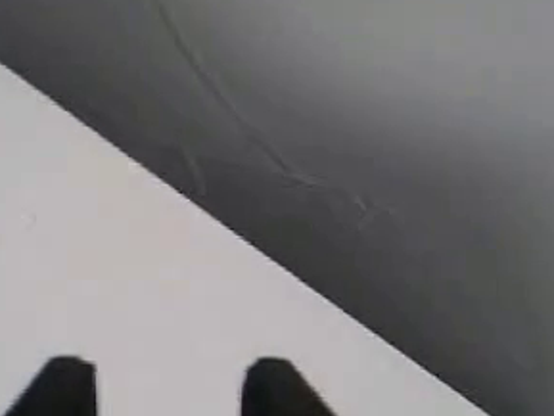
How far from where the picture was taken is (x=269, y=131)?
1.664ft

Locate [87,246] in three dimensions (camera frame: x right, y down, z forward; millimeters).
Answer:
(-80, 16, 391)

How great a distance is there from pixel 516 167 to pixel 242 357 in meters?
0.168

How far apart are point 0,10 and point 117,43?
66mm

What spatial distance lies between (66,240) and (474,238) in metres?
0.243

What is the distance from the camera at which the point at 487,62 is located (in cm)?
43.5

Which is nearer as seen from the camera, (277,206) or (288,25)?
(288,25)

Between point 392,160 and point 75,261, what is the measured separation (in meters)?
0.190

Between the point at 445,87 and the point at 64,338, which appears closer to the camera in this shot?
the point at 64,338

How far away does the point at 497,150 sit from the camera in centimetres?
47.8

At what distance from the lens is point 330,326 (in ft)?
1.538

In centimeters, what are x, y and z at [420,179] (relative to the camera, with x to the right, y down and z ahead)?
(7.4, -1.5, 50.8)

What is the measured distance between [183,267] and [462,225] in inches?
6.97

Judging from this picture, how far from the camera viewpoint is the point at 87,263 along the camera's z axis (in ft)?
1.273

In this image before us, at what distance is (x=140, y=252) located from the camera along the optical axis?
16.09 inches

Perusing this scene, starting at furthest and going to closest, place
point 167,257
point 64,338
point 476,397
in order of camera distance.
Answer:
1. point 476,397
2. point 167,257
3. point 64,338

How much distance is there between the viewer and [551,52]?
0.422 m

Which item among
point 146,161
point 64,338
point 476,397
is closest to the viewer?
point 64,338

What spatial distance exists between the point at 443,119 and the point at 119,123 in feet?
0.591

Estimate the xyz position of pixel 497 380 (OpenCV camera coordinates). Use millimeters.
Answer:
(140, 111, 634)

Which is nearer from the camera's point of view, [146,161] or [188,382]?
[188,382]

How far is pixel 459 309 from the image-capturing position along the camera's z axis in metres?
0.587

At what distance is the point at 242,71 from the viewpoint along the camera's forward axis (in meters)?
0.477
